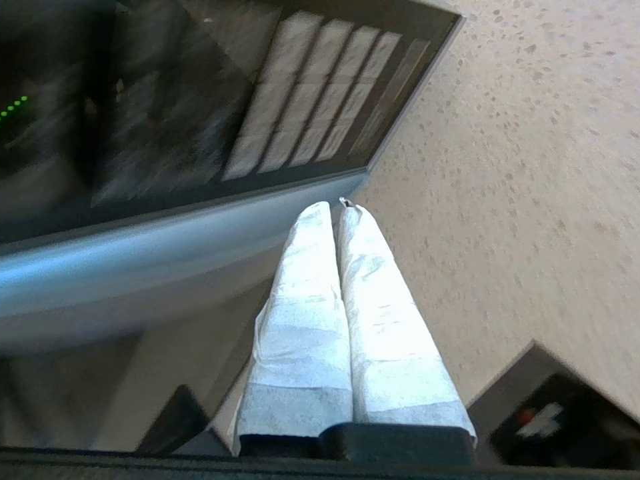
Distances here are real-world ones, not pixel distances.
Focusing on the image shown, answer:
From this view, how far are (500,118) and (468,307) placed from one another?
0.127m

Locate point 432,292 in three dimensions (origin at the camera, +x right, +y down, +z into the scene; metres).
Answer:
(0.081, 0.038, 0.317)

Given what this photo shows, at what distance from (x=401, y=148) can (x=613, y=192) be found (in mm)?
125

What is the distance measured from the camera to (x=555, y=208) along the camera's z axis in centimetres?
25.9

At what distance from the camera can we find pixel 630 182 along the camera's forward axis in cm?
23.6

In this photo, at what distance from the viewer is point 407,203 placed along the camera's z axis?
0.309m

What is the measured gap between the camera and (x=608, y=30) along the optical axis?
0.735 feet

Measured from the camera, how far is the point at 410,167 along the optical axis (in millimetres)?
301

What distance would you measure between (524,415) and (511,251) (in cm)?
11.9

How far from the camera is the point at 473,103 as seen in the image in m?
0.269

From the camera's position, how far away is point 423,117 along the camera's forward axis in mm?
289

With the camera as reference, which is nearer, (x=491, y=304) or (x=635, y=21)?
(x=635, y=21)

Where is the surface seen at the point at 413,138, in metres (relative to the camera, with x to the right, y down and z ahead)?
(0.063, -0.069, 0.296)

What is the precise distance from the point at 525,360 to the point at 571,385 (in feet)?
0.095

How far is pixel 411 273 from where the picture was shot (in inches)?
12.67

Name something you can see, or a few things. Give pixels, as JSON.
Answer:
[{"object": "button keypad", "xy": [316, 100]}]

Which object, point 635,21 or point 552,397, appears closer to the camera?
point 635,21
